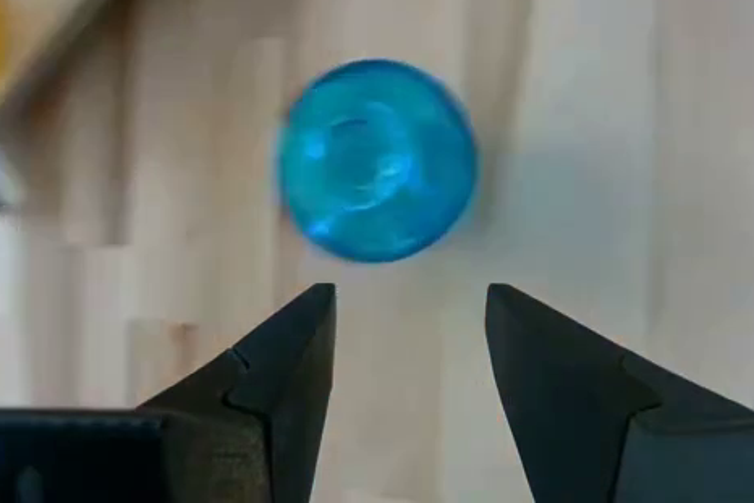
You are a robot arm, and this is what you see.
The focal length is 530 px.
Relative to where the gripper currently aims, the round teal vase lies 9 mm to the left and 16 mm up.
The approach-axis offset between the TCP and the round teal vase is 61 mm.
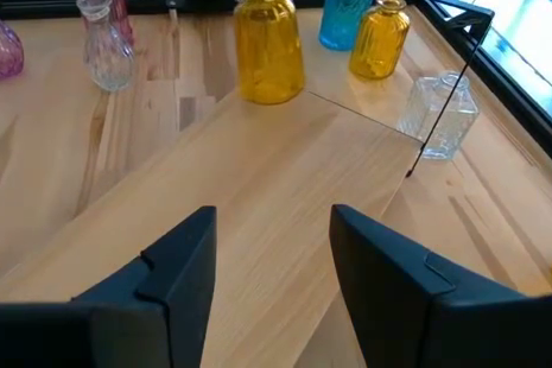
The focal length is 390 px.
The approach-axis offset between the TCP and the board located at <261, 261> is 146 mm.
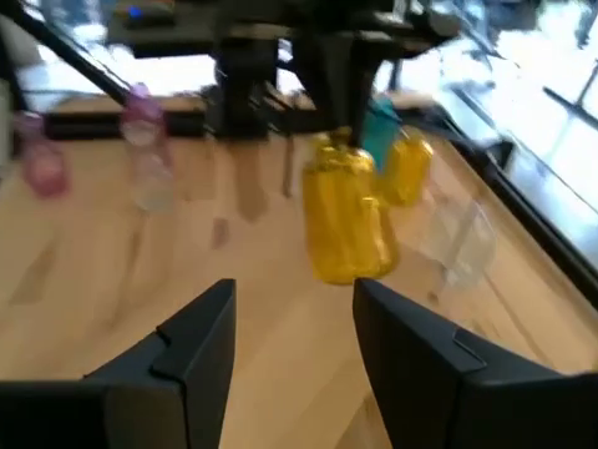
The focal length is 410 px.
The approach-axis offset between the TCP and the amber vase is 172 mm.
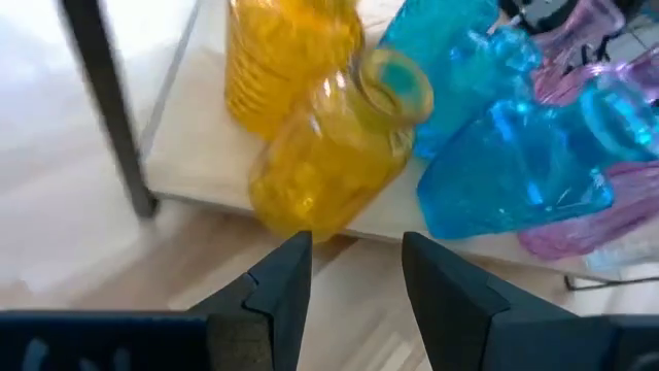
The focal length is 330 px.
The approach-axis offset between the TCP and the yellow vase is 50 mm.
